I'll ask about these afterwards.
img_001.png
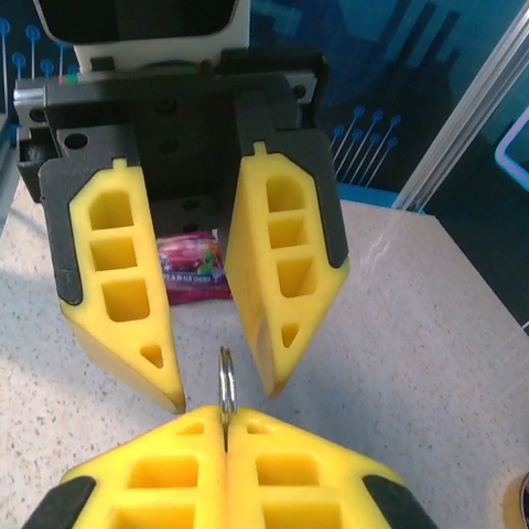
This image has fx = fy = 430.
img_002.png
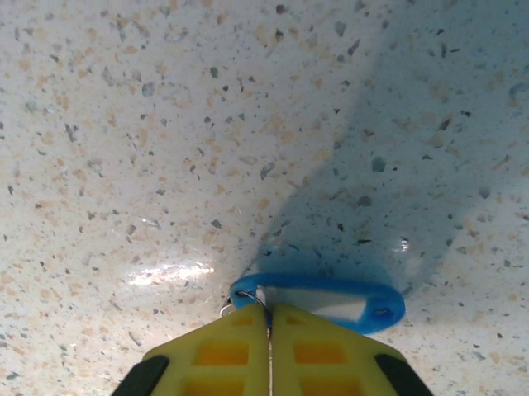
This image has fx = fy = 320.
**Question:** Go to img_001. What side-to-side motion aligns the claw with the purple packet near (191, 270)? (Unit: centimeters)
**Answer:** 3.5 cm to the left

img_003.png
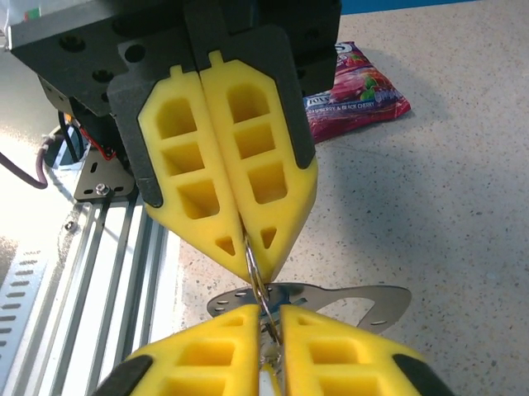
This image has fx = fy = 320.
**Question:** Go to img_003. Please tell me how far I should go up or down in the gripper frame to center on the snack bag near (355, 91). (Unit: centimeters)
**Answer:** 2.1 cm up

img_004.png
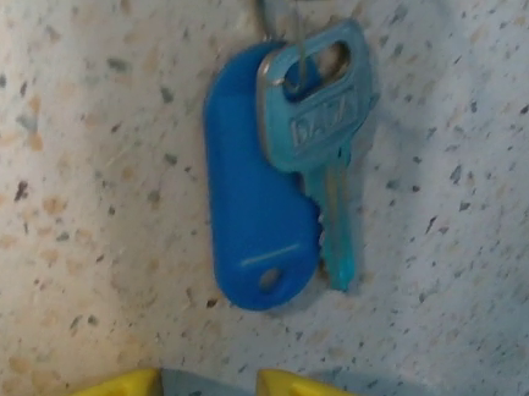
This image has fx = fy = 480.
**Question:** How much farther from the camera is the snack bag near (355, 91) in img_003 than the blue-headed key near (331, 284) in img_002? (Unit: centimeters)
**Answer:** 28.7 cm

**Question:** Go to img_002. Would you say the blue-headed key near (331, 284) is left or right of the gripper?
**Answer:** right

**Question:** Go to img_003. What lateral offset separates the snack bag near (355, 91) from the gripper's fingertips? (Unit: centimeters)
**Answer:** 10.3 cm to the right

